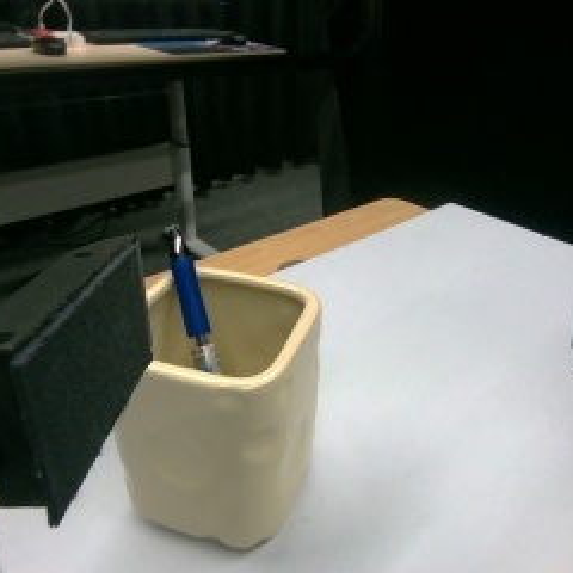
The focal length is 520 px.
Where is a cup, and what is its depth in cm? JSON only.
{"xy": [213, 430], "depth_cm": 20.4}
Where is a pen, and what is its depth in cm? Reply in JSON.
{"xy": [182, 266], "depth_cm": 24.0}
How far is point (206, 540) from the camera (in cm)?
25.3
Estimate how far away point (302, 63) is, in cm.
135.5
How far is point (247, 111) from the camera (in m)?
2.459
